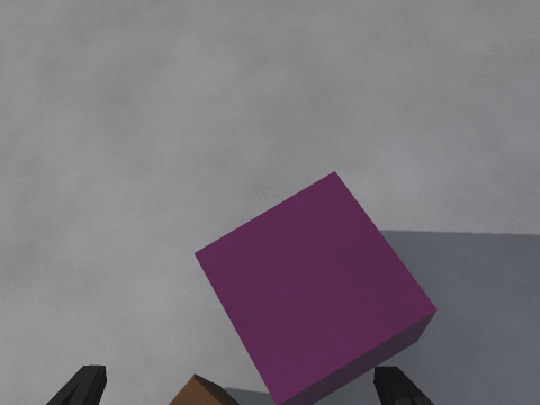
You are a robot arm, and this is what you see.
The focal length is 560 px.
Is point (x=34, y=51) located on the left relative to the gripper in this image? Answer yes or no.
Yes
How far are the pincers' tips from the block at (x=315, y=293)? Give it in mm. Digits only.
35
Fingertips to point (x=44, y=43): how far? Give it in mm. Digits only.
185
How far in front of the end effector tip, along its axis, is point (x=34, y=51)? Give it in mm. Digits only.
134
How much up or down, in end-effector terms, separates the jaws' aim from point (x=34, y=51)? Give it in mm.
up 81
